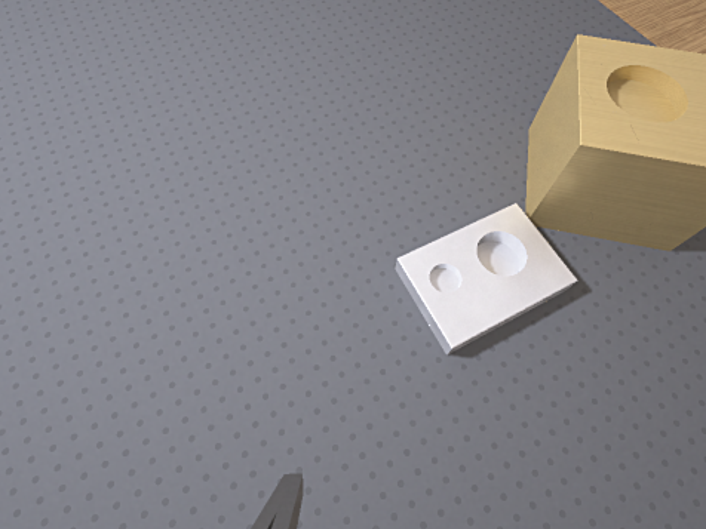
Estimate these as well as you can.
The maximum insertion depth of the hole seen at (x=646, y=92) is 10 mm.
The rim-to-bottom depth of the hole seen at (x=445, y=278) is 6 mm.
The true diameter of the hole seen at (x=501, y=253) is 29 mm.
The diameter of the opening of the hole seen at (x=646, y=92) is 41 mm.
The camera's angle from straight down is 25°.
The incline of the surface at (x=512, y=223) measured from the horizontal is 0°.
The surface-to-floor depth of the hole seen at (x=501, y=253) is 12 mm.
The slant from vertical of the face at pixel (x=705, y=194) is 0°.
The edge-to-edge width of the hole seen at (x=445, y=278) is 18 mm.
